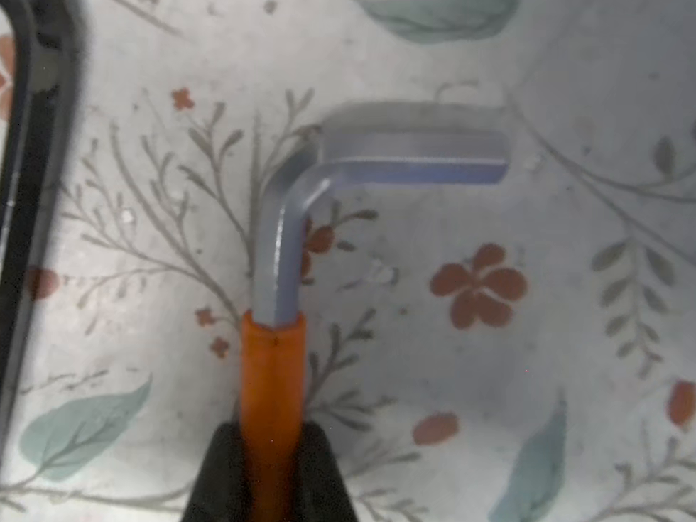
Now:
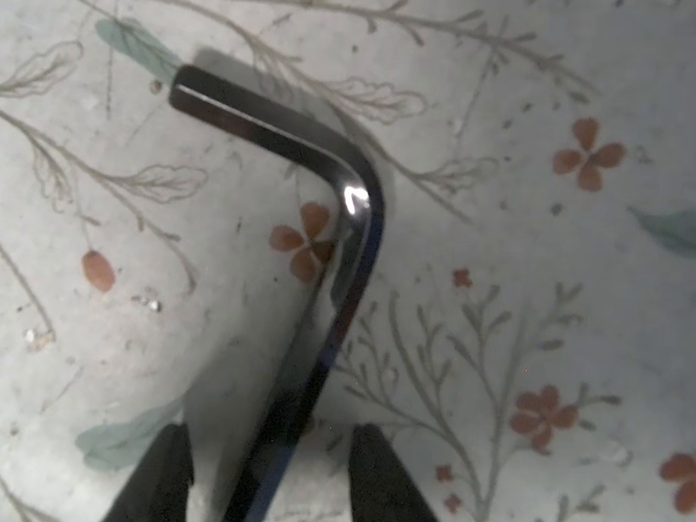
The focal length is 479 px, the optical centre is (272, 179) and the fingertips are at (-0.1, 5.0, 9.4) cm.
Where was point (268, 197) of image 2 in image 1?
out of view
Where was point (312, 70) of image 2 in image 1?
out of view
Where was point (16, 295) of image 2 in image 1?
out of view
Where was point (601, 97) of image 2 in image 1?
out of view
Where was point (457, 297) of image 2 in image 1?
[181, 122]
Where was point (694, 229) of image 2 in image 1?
[426, 9]
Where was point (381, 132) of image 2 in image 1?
out of view
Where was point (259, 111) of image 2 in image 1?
out of view
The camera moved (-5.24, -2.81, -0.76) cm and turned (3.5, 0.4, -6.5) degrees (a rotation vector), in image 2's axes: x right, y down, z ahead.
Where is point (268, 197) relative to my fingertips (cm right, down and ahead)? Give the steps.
Match in image 1: out of view, so can't triangulate
Depth by eye ~ 9.3 cm
Right of the camera = (x - centre x) * depth / focal length = (268 - 272) * 9.3 / 479 = -0.1 cm
Down from the camera = (y - centre y) * depth / focal length = (197 - 179) * 9.3 / 479 = 0.3 cm
Offset = (right, down, depth) - fingertips = (-0.1, 0.3, 9.3) - (-0.1, 5.0, 9.4) = (0.0, -4.7, -0.1) cm
If I closed now, would that point be between the fingertips? no
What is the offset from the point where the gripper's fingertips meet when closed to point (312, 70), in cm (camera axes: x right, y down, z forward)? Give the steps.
Match in image 1: out of view, so can't triangulate
Depth by eye ~ 8.9 cm
Right of the camera = (x - centre x) * depth / focal length = (312 - 272) * 8.9 / 479 = 0.7 cm
Down from the camera = (y - centre y) * depth / focal length = (70 - 179) * 8.9 / 479 = -2.0 cm
Offset = (right, down, depth) - fingertips = (0.7, -2.0, 8.9) - (-0.1, 5.0, 9.4) = (0.8, -7.0, -0.5) cm
If I closed now, would that point be between the fingertips? no
